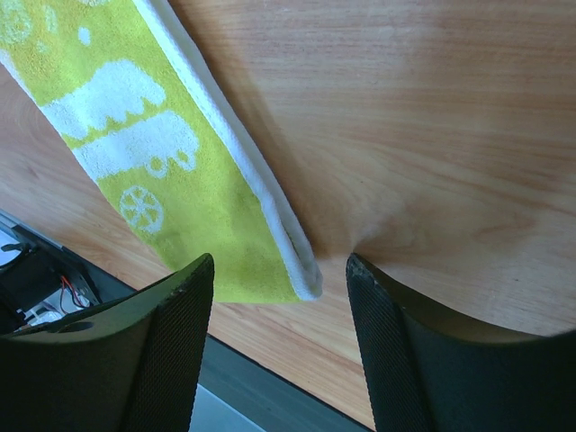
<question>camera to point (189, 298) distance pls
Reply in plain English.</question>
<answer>Around 10.9 centimetres.</answer>
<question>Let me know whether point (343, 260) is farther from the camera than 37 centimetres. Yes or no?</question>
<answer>no</answer>
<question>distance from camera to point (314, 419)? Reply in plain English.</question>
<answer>I'd estimate 26.4 centimetres.</answer>
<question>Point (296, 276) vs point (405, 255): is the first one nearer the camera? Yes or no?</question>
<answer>no</answer>
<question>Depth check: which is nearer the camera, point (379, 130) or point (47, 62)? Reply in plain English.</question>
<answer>Point (379, 130) is closer to the camera.</answer>
